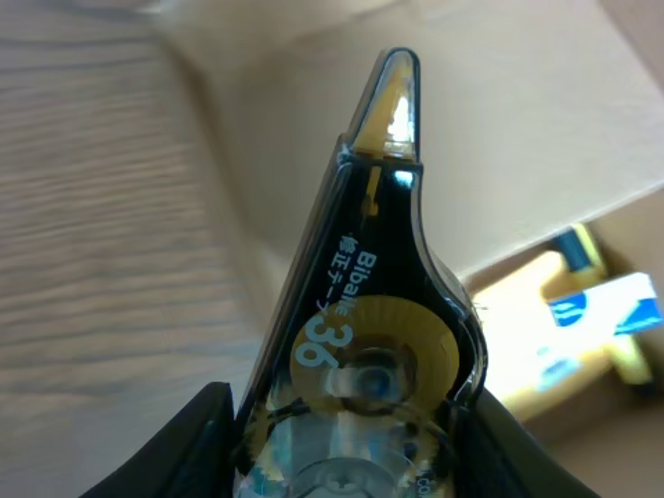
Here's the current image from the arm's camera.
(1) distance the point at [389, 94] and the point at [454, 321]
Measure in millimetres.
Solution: 37 mm
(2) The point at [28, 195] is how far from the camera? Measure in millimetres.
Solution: 270 mm
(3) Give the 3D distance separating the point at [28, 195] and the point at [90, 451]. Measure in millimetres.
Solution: 156 mm
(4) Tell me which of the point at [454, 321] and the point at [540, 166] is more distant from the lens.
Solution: The point at [540, 166]
